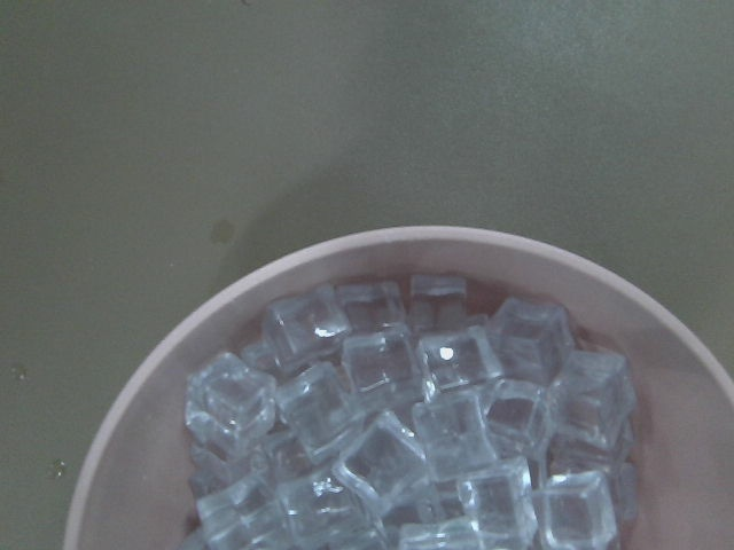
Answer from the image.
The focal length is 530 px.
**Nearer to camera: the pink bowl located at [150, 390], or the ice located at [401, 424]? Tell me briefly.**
The pink bowl, I think.

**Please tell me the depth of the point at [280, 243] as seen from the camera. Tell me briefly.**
The depth is 0.241 m.

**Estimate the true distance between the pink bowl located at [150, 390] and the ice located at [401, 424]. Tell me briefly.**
Best guess: 0.080 m.

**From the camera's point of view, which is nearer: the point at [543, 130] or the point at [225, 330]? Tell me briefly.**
Going with the point at [225, 330].

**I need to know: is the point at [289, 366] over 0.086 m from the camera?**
Yes.

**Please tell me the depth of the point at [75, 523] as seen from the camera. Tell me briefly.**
0.143 m, roughly.

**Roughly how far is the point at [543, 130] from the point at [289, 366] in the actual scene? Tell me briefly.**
That's roughly 0.155 m.

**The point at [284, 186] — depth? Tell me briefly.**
I'd say 0.240 m.

